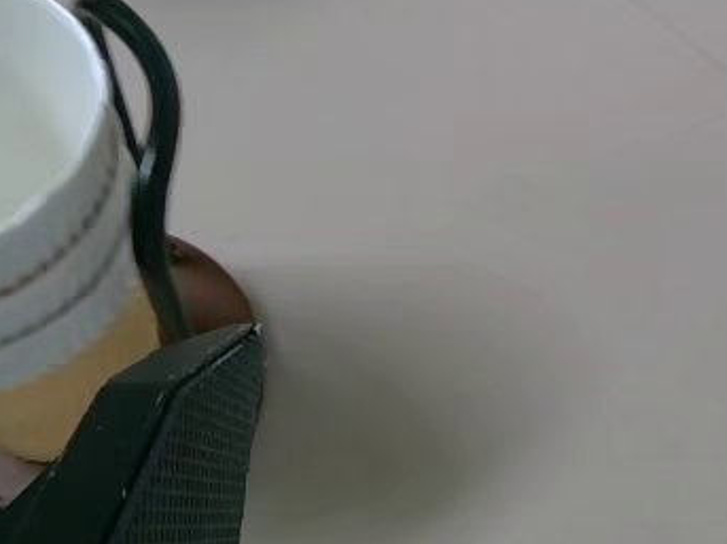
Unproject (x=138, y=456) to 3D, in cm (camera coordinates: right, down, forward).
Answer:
(-1.8, 1.5, 6.9)

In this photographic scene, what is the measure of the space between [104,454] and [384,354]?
20.9 centimetres

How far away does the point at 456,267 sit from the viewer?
291mm

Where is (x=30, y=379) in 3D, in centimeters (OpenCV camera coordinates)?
(-6.9, 2.3, 18.2)

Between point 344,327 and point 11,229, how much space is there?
0.486 feet

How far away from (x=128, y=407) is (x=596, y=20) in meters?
0.326

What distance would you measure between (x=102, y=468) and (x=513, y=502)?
20.0 cm

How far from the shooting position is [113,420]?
0.241ft

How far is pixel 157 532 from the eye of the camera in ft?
0.227

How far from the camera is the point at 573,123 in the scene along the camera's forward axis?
325 millimetres

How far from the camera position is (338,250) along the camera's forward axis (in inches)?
11.53

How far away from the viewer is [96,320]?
0.180 meters

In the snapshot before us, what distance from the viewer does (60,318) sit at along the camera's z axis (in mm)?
170

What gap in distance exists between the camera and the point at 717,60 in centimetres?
34.4

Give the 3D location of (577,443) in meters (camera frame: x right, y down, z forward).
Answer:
(0.067, 0.054, 0.257)

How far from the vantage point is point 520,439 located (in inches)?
10.25

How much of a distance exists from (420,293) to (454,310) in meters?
0.013
